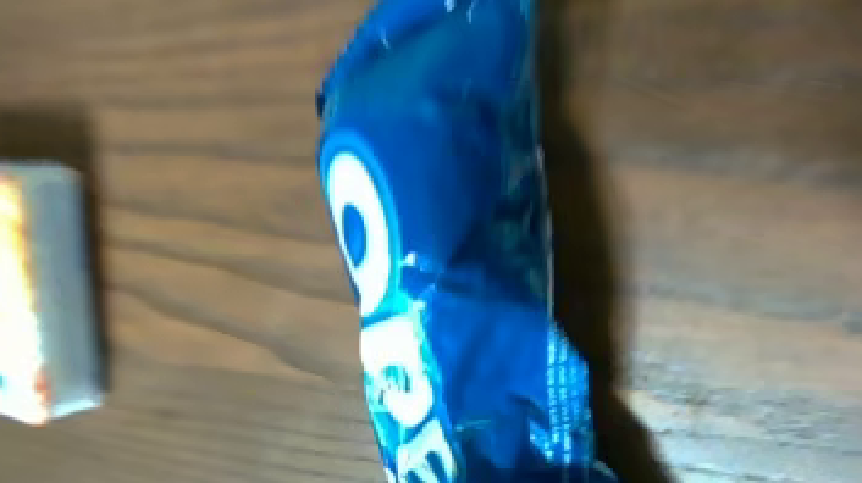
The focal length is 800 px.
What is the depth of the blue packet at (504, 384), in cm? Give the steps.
Actual span ≈ 4.2 cm
Edge pixels: (373, 415), (584, 366)
Span in the image = √((584 - 373)² + (415 - 366)²) = 217 px
Depth = focal length × actual span / span in the image = 800 × 4.2 / 217 = 15.5 cm
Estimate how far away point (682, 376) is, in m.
0.159
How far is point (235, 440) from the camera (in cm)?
23.1
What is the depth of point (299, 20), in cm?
18.8
